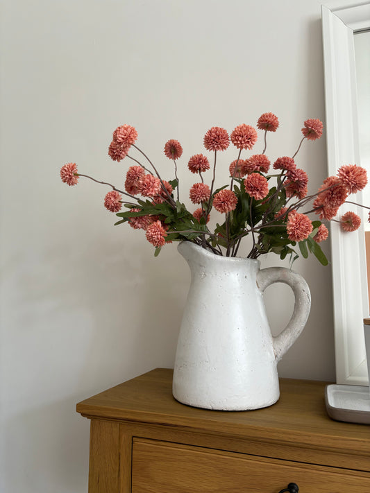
Could you tell me the width of the flower arrangement in vase located at <214, 263>? In cm, please. Roughly is fine.
=> About 54 centimetres
How much distance lies between the pitcher handle located at <298, 304> and the flower arrangement in vase located at <214, 263>, point to point? In cm, please. Roughly is fine.
=> About 18 centimetres
Hey, how wide's the white ceramic pitcher located at <232, 333>? In cm, please. Roughly is fine.
=> About 28 centimetres
Estimate the actual length of the bouquet of flowers located at <237, 200>. In cm, please. Roughly is fine.
=> About 53 centimetres
gripper aperture needed for the pitcher handle located at <298, 304>? In cm, please. Roughly is fine.
=> About 9 centimetres
